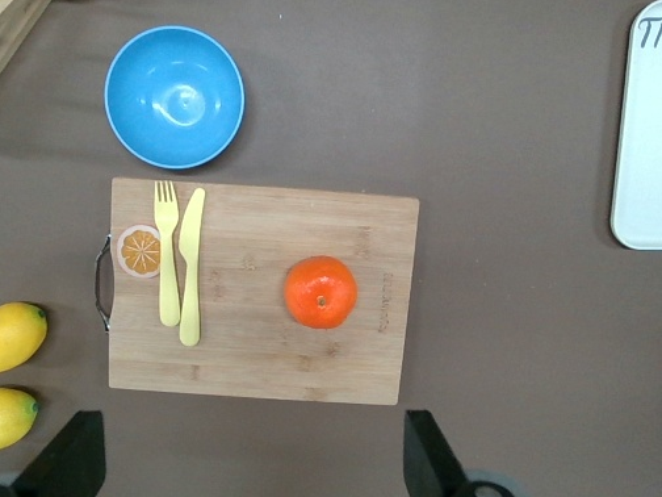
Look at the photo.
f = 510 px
(1) The orange at (319, 285) from the blue bowl at (174, 84), distance in centimeters?
Solution: 25.3 centimeters
(2) Find the distance between the orange at (319, 285) and the camera. [centimeters]
Solution: 49.7 centimeters
(3) Let me know whether the orange at (319, 285) exceeds 13 centimeters in width. Answer yes or no.
Solution: No
